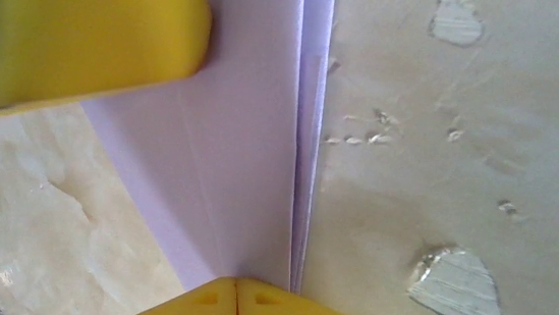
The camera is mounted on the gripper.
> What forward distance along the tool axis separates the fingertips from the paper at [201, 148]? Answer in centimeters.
about 1.5 cm
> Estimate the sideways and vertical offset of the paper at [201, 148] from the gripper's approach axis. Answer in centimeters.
left by 0.8 cm and up by 3.2 cm
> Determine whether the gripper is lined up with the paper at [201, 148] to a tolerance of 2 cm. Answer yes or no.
no
